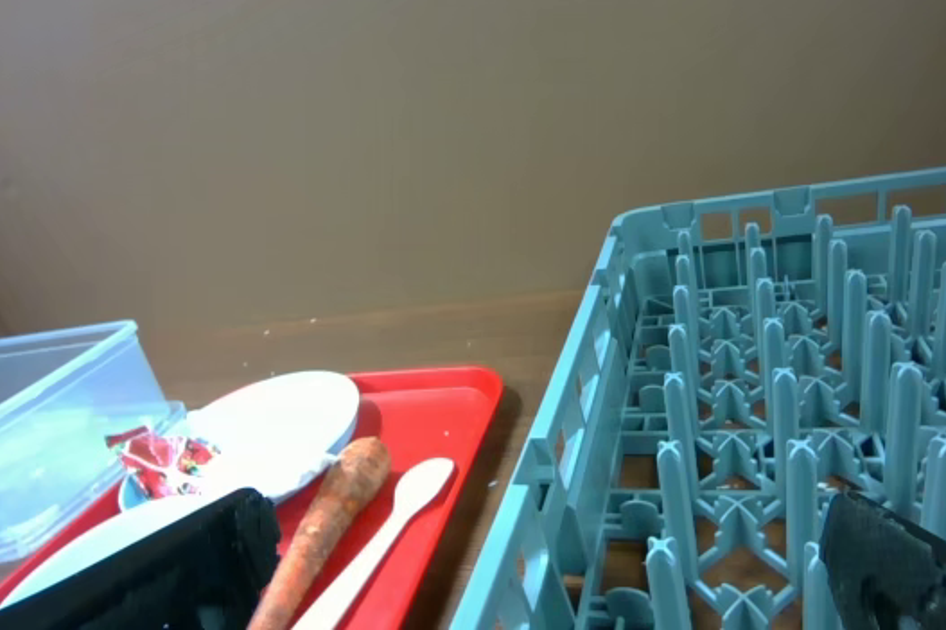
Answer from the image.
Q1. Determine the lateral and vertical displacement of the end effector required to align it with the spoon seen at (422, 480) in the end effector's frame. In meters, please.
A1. Left: 0.086 m; down: 0.201 m

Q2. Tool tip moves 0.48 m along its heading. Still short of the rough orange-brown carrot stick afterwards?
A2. No

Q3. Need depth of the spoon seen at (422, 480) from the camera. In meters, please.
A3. 0.395 m

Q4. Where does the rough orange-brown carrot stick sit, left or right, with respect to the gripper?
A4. Left

